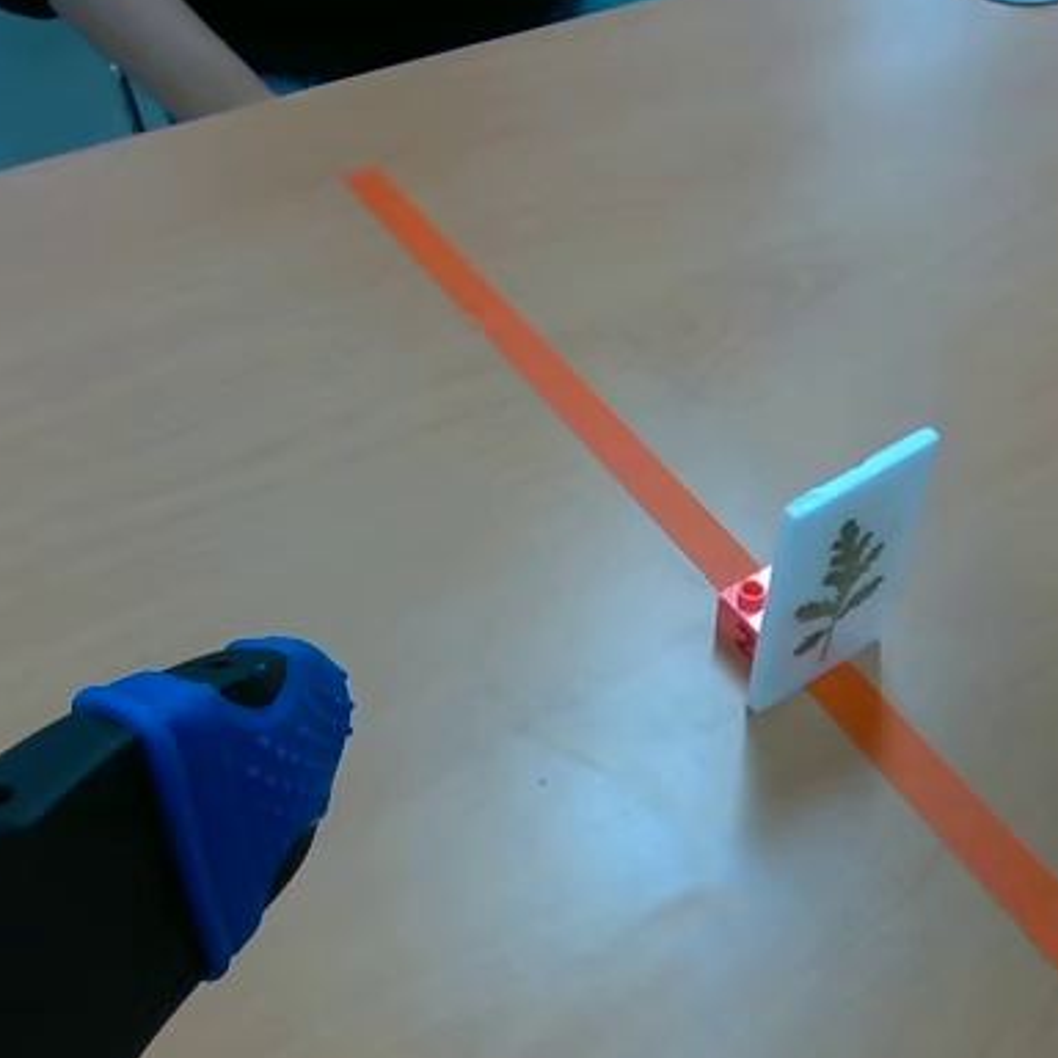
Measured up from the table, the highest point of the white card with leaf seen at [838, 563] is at 0.08 m.
